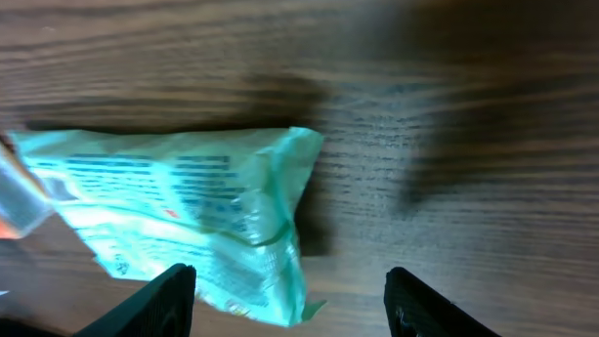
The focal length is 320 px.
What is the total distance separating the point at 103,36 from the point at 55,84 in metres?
0.036

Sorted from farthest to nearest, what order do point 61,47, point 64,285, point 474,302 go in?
point 64,285 > point 474,302 > point 61,47

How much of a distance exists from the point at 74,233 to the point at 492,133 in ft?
0.712

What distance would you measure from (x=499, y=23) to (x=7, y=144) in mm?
199

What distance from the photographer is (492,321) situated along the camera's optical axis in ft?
0.412

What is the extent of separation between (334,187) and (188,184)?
4.7 centimetres

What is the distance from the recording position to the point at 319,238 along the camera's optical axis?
12.4cm

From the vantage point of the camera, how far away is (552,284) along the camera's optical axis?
10.5 cm

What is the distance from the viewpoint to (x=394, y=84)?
0.260 ft

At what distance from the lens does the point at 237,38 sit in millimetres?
83

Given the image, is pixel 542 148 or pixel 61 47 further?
pixel 61 47

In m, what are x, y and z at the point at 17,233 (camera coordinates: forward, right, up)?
(0.149, -0.137, -0.032)

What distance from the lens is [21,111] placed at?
0.418ft

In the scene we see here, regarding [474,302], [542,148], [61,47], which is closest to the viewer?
[542,148]

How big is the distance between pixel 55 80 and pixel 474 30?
133mm

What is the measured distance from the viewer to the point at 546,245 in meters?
0.096

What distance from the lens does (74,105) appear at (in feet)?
0.381

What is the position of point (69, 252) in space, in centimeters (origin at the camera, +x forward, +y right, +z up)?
(20.4, -15.2, -5.6)

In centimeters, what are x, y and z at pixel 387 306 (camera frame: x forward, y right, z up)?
(9.5, 2.6, -4.1)

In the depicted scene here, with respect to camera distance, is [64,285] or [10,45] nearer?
[10,45]

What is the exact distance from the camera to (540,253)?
9.9 centimetres

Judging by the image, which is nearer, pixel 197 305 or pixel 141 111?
pixel 141 111

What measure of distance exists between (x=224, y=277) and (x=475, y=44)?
10.3cm
